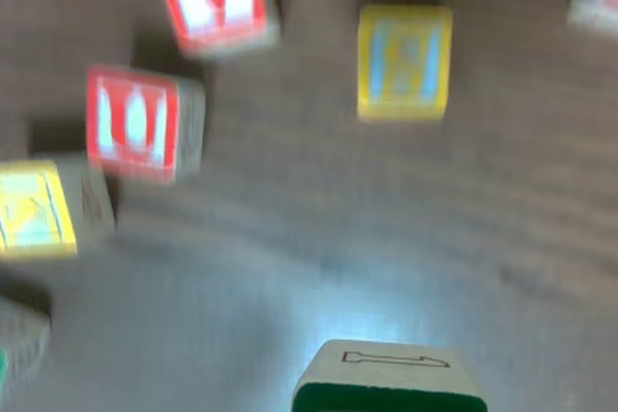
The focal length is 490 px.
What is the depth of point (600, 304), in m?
0.22
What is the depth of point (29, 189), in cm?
17.1
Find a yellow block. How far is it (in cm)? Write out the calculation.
Pixel: (17, 186)
Edge pixels: (12, 163), (37, 256)
Size in pixels = sqrt((37 - 12)**2 + (256 - 163)**2) = 96 px
Real size ~ 3.4 cm
Depth = focal length * real size / size in pixels = 490 * 3.4 / 96 = 17.4 cm
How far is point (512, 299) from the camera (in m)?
0.22
